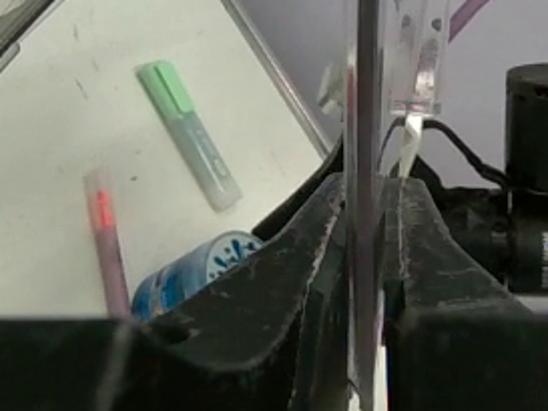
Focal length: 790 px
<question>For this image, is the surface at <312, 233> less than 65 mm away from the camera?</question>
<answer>nope</answer>
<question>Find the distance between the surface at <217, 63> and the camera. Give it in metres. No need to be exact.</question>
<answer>That's 0.65 m.</answer>
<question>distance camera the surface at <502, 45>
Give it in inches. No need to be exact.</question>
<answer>Approximately 25 in.</answer>
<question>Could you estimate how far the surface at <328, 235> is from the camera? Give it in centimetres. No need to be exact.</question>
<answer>Somewhere near 12 cm.</answer>
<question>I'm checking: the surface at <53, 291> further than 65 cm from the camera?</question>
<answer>nope</answer>
